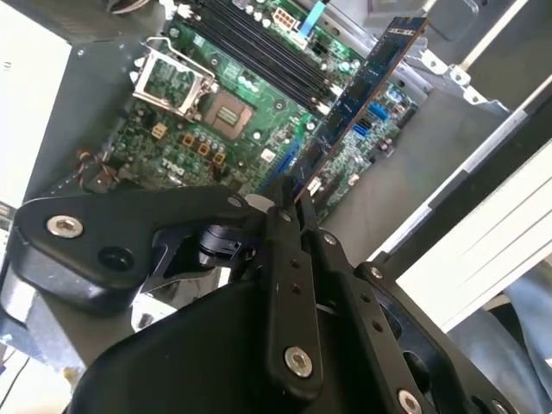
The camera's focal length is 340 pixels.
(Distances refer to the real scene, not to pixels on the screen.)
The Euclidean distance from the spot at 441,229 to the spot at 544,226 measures 31.3 cm.
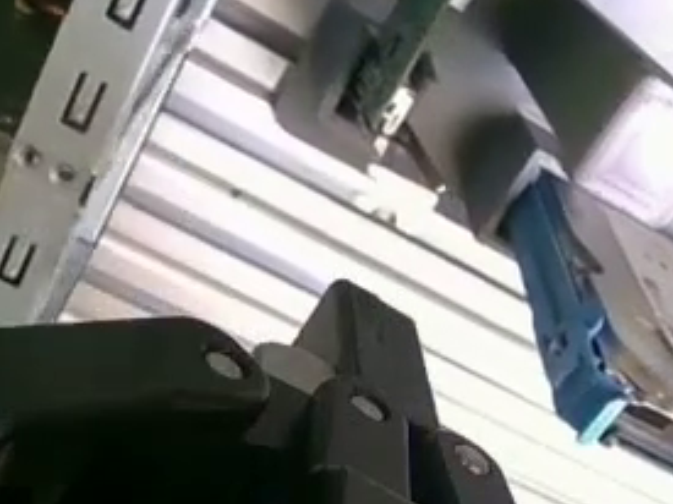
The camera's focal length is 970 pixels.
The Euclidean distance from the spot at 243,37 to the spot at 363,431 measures 26.7 cm.
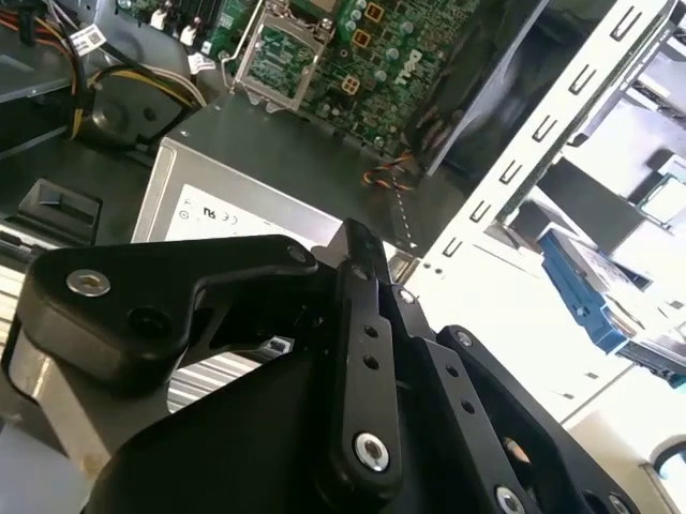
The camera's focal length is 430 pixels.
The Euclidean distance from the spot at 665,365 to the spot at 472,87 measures 22.6 cm.
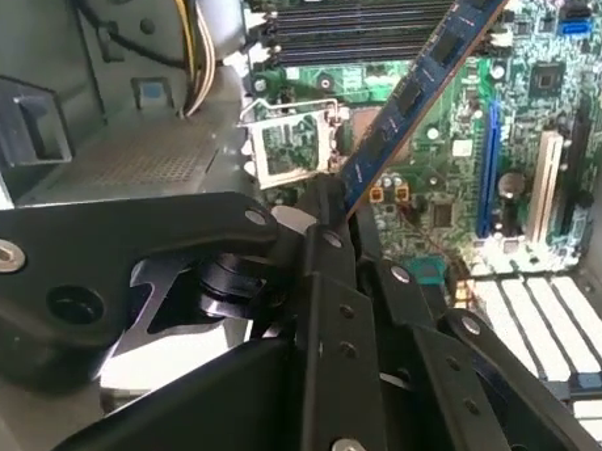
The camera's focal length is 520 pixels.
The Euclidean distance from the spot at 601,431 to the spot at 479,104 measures 21.3 cm.
